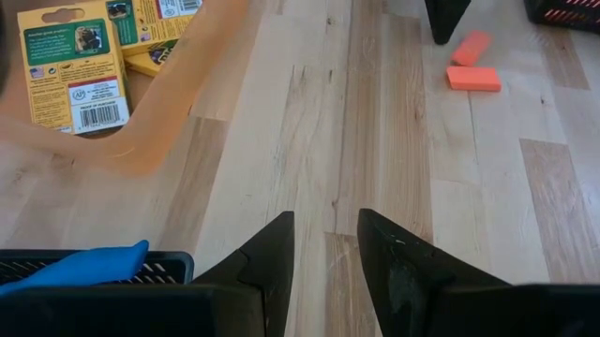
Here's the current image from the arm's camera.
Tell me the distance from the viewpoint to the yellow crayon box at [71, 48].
Looks like 251 millimeters.
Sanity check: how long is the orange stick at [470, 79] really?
close to 51 millimeters
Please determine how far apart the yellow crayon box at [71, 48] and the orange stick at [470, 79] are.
~360 millimeters
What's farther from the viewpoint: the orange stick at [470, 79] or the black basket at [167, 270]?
Farther: the orange stick
